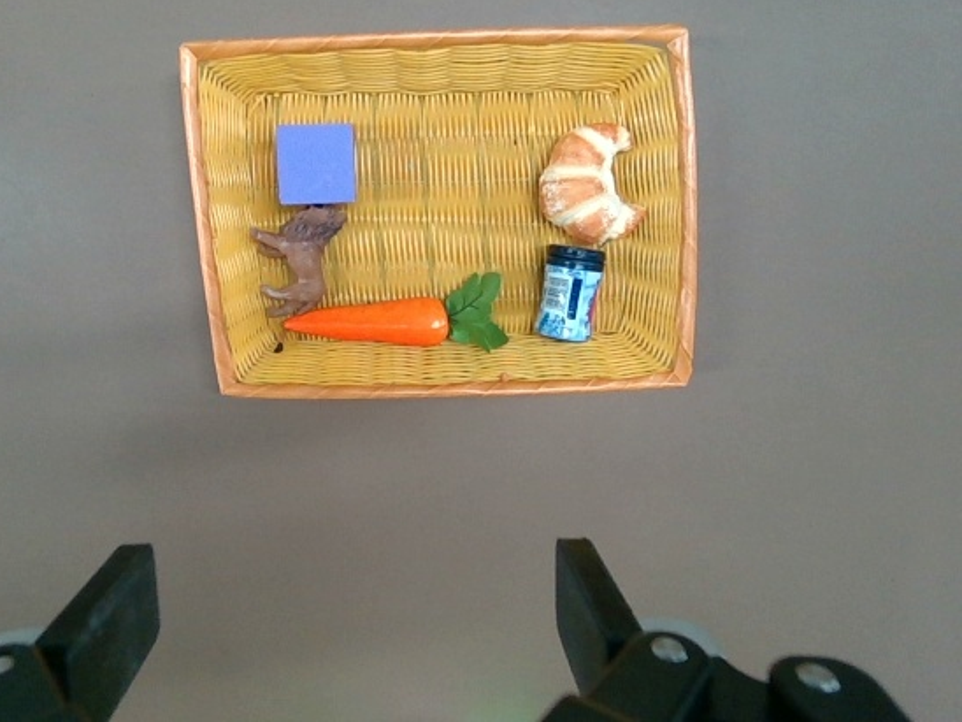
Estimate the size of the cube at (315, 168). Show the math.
Real size: about 6.0 cm
Edges: (314, 126), (317, 203)
Apparent size = sqrt((317 - 314)^2 + (203 - 126)^2) = 77 px
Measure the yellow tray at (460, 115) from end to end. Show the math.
Real size: about 39.7 cm
Edges: (197, 223), (695, 205)
Apparent size = sqrt((695 - 197)^2 + (223 - 205)^2) = 498 px
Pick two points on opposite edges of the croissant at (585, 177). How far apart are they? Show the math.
Real size: about 9.7 cm
Edges: (576, 130), (600, 245)
Apparent size = sqrt((600 - 576)^2 + (245 - 130)^2) = 117 px
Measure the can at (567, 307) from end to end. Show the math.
Real size: about 7.9 cm
Edges: (563, 340), (576, 248)
Apparent size = sqrt((576 - 563)^2 + (340 - 248)^2) = 93 px
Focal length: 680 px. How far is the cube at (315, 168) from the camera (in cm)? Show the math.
Distance from the camera = focal length * real size / apparent size = 680 * 6.0 / 77 = 53.0 cm
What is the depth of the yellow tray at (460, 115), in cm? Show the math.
Distance from the camera = focal length * real size / apparent size = 680 * 39.7 / 498 = 54.2 cm
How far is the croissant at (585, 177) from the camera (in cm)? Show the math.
Distance from the camera = focal length * real size / apparent size = 680 * 9.7 / 117 = 56.4 cm
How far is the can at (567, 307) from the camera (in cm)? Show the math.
Distance from the camera = focal length * real size / apparent size = 680 * 7.9 / 93 = 57.8 cm
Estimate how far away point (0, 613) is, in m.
0.667
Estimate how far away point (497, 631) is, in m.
0.660
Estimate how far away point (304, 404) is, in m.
0.629
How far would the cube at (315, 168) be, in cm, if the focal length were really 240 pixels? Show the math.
Distance from the camera = focal length * real size / apparent size = 240 * 6.0 / 77 = 18.7 cm
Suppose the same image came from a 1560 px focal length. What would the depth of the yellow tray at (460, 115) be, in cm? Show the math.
Distance from the camera = focal length * real size / apparent size = 1560 * 39.7 / 498 = 124.4 cm
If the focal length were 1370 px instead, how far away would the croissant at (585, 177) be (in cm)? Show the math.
Distance from the camera = focal length * real size / apparent size = 1370 * 9.7 / 117 = 113.6 cm
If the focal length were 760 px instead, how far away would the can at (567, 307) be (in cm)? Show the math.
Distance from the camera = focal length * real size / apparent size = 760 * 7.9 / 93 = 64.6 cm
